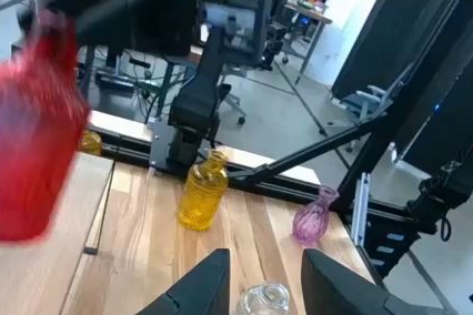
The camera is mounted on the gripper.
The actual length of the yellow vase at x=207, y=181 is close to 5.2 inches.
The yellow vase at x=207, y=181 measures 2.4 inches across.
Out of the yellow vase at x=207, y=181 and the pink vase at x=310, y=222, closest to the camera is the yellow vase.
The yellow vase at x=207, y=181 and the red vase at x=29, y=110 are 15.0 inches apart.
